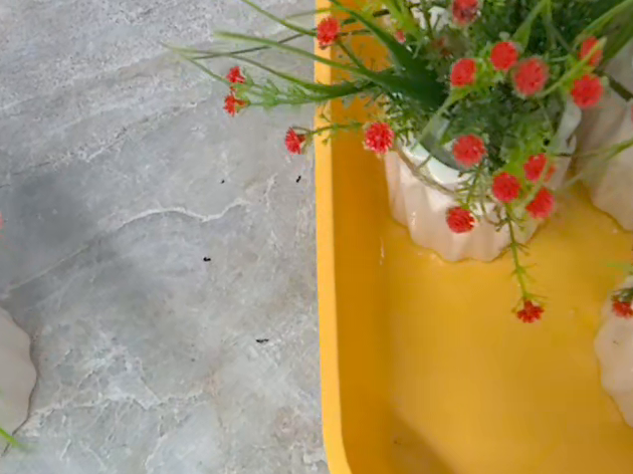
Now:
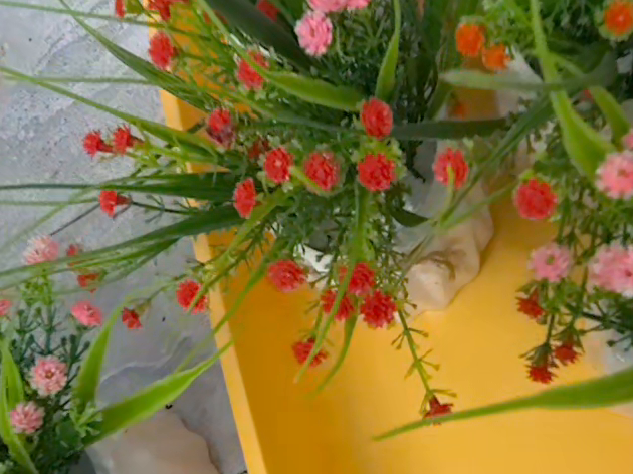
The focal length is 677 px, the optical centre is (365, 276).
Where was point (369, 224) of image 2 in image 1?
[541, 135]
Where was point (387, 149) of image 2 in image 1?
[597, 77]
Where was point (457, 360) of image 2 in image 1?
[486, 307]
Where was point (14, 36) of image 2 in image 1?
out of view
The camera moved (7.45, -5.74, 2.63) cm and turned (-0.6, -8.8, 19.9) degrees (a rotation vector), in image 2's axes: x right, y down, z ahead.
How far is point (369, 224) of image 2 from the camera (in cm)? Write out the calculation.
Match in image 1: (541, 135)
Lens distortion: small, but non-square pixels can throw off triangulation
Depth by eye ≈ 19.1 cm
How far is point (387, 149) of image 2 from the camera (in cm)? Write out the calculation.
Match in image 1: (597, 77)
Lens distortion: small, but non-square pixels can throw off triangulation
Depth by eye ≈ 18.5 cm
